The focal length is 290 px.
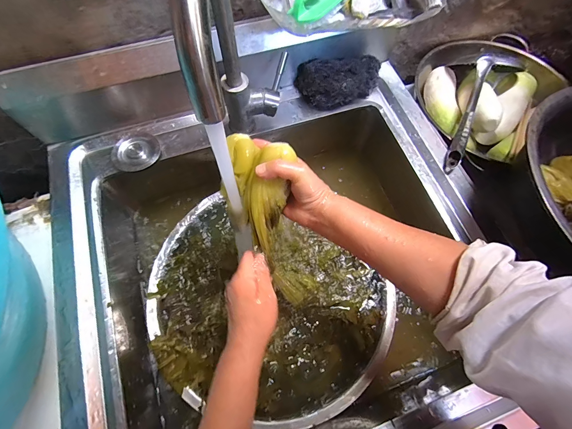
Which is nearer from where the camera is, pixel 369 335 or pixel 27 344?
pixel 27 344

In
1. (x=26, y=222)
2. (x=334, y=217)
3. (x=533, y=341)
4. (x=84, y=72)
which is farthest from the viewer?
(x=26, y=222)

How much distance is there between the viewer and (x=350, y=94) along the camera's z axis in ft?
1.874

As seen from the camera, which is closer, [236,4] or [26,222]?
[236,4]

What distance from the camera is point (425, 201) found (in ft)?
1.740

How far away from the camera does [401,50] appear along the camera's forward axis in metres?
0.686

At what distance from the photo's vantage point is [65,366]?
40.1 centimetres

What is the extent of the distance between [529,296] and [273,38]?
499mm

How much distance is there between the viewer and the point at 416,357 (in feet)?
1.836

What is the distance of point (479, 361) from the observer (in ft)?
0.822

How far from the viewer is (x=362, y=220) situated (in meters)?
0.333

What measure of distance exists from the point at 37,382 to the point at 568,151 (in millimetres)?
936

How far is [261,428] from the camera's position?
1.522ft

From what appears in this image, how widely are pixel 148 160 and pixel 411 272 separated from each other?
47.2 cm

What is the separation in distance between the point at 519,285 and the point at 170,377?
50.9 centimetres

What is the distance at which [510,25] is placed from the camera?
2.365 feet

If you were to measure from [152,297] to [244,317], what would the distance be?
306 mm

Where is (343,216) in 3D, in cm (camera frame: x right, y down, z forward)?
(6.6, 0.3, 33.5)

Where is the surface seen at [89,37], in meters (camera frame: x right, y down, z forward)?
(-0.316, -0.285, 0.470)

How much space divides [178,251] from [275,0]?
0.463 meters

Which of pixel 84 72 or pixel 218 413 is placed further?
pixel 84 72

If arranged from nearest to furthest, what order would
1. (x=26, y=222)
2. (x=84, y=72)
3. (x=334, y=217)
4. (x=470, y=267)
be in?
1. (x=470, y=267)
2. (x=334, y=217)
3. (x=84, y=72)
4. (x=26, y=222)

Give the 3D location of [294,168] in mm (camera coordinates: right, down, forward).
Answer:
(10, -52, 331)
